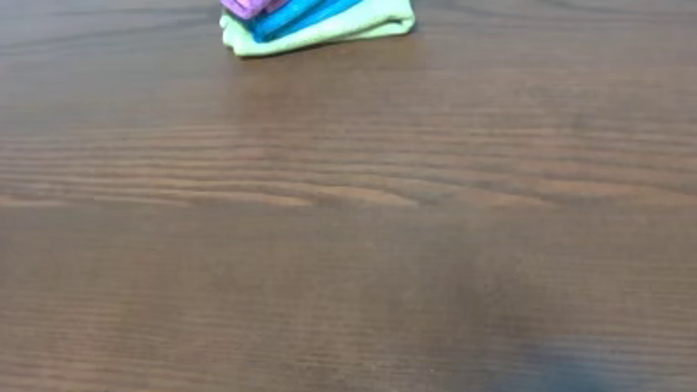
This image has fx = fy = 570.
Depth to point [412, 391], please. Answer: 23.6 cm.
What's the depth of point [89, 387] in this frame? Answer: 26.3 cm.
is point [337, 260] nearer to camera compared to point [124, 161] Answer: Yep.
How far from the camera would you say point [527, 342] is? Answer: 24.4 cm.
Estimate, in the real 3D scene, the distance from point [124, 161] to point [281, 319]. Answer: 18.6 cm.
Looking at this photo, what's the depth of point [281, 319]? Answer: 27.4 cm.
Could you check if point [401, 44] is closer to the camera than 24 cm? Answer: Nope.
